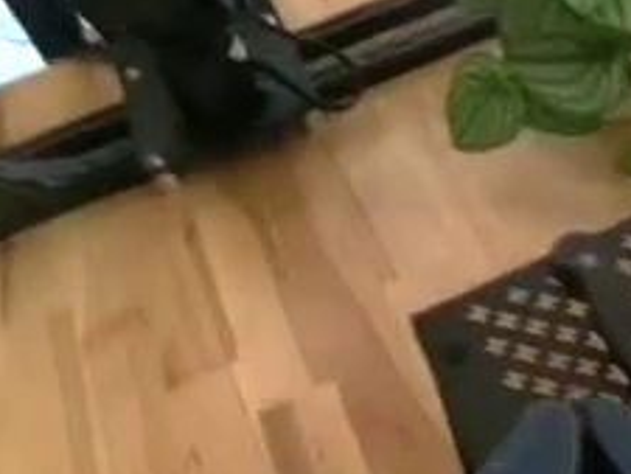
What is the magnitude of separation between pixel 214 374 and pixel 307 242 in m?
0.101

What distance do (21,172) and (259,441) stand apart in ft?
0.882

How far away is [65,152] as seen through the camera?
2.268ft

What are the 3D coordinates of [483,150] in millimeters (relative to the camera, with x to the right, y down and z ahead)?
(99, -51, 526)

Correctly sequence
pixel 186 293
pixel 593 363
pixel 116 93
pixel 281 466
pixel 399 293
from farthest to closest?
pixel 116 93 > pixel 186 293 > pixel 399 293 > pixel 281 466 > pixel 593 363

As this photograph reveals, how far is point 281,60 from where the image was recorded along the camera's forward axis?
2.100ft

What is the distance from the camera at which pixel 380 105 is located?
0.643 meters

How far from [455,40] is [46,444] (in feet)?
1.235

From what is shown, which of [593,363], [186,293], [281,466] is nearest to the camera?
[593,363]

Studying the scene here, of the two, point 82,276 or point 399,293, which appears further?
point 82,276

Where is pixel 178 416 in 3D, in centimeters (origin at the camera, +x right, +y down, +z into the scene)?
(-7.2, 9.8, 51.8)

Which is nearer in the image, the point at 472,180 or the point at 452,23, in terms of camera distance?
the point at 472,180

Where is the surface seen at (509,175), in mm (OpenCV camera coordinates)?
(122, -39, 560)

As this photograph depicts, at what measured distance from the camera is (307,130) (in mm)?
650

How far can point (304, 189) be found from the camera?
0.609 metres

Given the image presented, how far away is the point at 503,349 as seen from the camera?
1.032 feet

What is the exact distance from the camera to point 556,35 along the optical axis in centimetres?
48.6

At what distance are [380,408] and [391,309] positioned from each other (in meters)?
0.064

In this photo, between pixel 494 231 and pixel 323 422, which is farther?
pixel 494 231

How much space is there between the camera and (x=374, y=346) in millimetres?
507

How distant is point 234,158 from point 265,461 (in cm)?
24.3

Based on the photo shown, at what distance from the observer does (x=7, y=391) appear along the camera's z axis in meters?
0.572

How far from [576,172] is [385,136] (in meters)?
0.139
